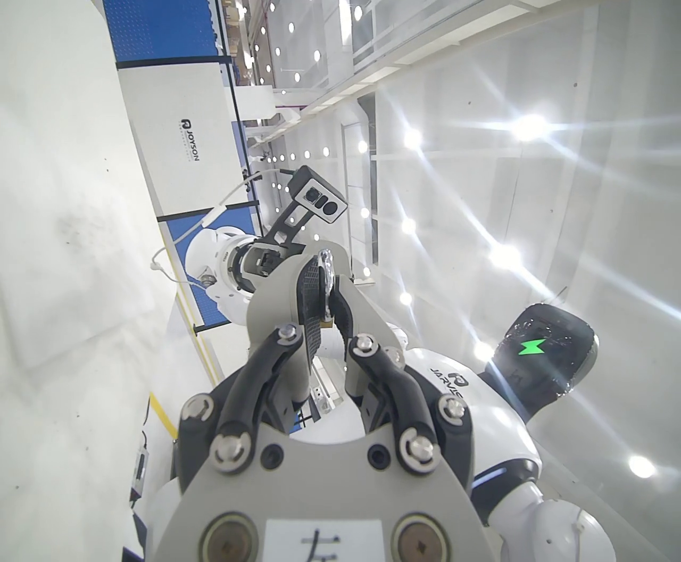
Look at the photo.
The camera sees the surface at column 445, row 345 at a depth of 15.1 ft.
In this image, the surface at column 257, row 93 is behind the white label at pixel column 324, row 543 by roughly 15.4 ft.
The z-distance from the camera to the surface at column 550, row 421 is 10.1 ft.
For the surface at column 480, row 332 versus the surface at column 154, row 518, the deeper object is the surface at column 480, row 332.
The range from the camera to the surface at column 417, row 278 is 15.8 ft.
